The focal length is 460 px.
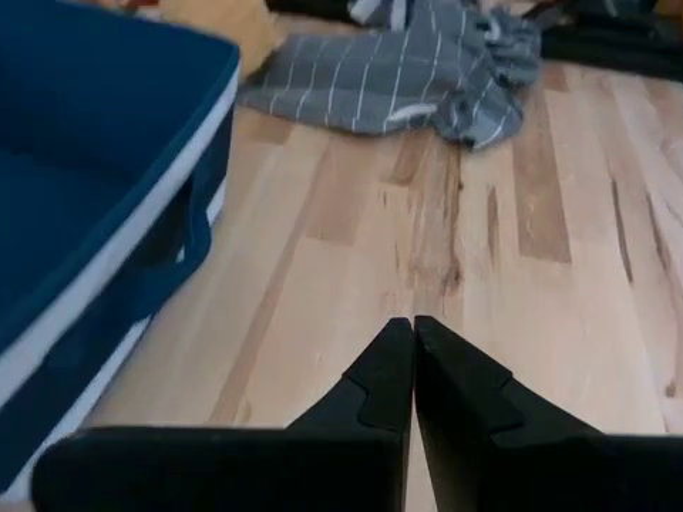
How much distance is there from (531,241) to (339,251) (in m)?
0.16

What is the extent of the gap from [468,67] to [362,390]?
43.9cm

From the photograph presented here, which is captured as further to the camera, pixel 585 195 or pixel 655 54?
pixel 655 54

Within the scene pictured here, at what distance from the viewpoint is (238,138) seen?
0.45 metres

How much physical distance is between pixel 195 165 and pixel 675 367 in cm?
34.7

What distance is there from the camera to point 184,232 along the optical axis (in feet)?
0.91

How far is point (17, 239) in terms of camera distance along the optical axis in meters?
0.34

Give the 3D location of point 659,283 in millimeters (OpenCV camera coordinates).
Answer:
(258, 23, 363)

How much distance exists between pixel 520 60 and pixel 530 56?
1.3 centimetres

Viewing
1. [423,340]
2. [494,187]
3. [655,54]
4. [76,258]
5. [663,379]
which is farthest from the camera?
[655,54]

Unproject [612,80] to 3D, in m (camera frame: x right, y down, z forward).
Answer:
(0.349, -0.226, 0.580)

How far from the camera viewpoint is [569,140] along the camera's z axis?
1.592ft

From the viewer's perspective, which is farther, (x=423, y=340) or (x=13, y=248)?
(x=13, y=248)

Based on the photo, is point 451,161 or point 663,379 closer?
point 663,379

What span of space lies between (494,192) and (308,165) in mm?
175

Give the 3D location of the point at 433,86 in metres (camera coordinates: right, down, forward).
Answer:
(0.087, -0.160, 0.432)

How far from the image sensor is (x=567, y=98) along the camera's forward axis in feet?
1.77

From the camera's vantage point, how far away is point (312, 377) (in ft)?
0.97

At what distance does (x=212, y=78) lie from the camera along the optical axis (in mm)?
310

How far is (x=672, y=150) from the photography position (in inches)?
19.15

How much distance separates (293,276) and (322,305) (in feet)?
0.11

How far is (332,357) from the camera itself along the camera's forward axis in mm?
306

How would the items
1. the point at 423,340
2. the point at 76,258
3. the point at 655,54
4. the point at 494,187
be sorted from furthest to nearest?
the point at 655,54
the point at 494,187
the point at 76,258
the point at 423,340
